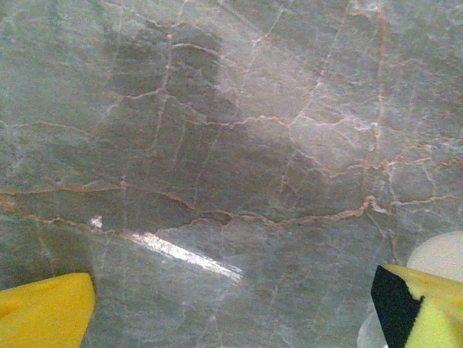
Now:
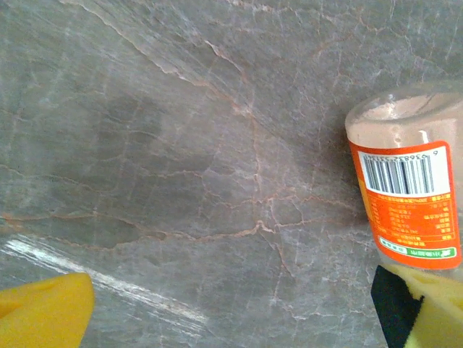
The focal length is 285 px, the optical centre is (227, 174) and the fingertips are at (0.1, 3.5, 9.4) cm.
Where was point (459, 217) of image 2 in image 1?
out of view
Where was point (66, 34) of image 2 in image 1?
out of view
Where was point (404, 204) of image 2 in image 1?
out of view
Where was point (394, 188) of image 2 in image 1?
out of view
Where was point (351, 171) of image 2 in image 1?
out of view
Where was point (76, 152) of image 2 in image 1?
[86, 83]
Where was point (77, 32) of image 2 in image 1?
out of view
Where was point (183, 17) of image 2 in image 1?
out of view
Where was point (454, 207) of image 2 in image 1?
out of view
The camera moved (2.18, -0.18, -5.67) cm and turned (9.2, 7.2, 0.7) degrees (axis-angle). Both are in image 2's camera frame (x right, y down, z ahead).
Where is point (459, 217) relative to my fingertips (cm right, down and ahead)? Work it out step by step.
In image 1: out of view, so can't triangulate
Depth by eye ≈ 13.5 cm
Right of the camera = (x − centre x) × depth / focal length = (459 − 227) × 13.5 / 285 = 11.0 cm
Down from the camera = (y − centre y) × depth / focal length = (217 − 174) × 13.5 / 285 = 2.0 cm
From the fingertips = (right, down, depth) − fingertips = (11.0, 2.0, 13.5) − (0.1, 3.5, 9.4) = (10.9, -1.5, 4.1) cm
Is that point where the fingertips would close? no
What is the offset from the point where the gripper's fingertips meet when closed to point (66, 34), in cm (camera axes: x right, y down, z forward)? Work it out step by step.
In image 1: out of view, so can't triangulate
Depth by eye ≈ 12.1 cm
Right of the camera = (x − centre x) × depth / focal length = (66 − 227) × 12.1 / 285 = -6.8 cm
Down from the camera = (y − centre y) × depth / focal length = (34 − 174) × 12.1 / 285 = -5.9 cm
From the fingertips = (right, down, depth) − fingertips = (-6.8, -5.9, 12.1) − (0.1, 3.5, 9.4) = (-6.9, -9.4, 2.7) cm
Is that point where the fingertips would close? no
